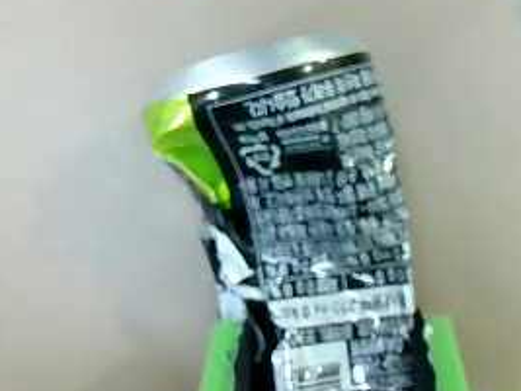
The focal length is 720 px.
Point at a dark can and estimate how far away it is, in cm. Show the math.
Location: (274, 131)
Endpoints: (222, 318), (410, 272)
Span in pixels = sqrt((410 - 222)^2 + (318 - 272)^2) = 194 px
Real span: about 3.9 cm
Distance = focal length * real span / span in pixels = 720 * 3.9 / 194 = 14.5 cm
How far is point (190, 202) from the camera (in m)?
0.183
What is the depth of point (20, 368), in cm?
18.1
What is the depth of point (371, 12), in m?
0.185
